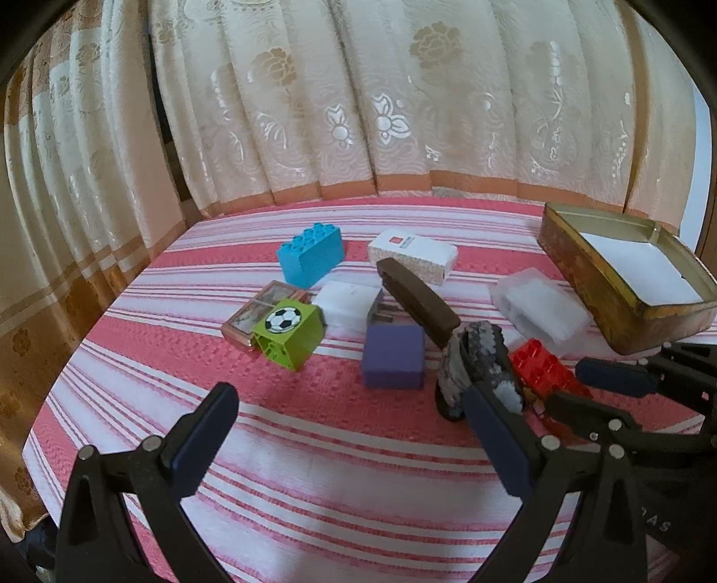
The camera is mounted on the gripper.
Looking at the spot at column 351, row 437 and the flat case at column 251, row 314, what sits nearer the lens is the spot at column 351, row 437.
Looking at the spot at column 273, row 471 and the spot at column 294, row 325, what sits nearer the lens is the spot at column 273, row 471.
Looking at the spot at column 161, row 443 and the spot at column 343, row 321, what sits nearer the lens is the spot at column 161, row 443.
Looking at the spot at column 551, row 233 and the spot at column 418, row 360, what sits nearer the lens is the spot at column 418, row 360.
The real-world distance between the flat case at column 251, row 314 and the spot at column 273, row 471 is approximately 0.129 meters.
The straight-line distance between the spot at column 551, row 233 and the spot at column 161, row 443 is 0.363 meters.
